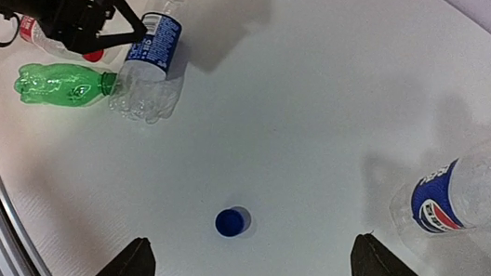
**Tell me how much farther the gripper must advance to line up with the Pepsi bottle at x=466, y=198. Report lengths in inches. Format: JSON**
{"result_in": 2.6}

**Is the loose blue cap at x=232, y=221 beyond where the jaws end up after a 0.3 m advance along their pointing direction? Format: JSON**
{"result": false}

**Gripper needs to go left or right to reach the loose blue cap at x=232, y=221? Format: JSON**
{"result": "left"}

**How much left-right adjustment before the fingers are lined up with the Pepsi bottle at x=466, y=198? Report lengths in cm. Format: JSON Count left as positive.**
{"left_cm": -14.8}

